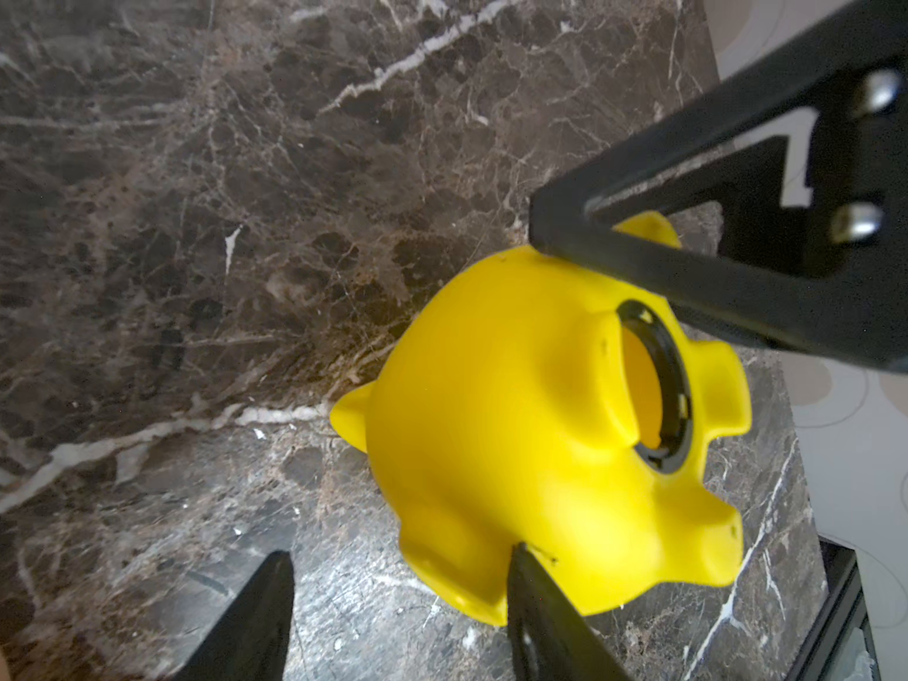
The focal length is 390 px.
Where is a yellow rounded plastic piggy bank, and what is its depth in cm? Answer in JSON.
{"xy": [538, 418], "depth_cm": 9.1}
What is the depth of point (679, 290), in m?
0.091
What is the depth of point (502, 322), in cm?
10.0
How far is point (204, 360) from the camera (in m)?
0.144
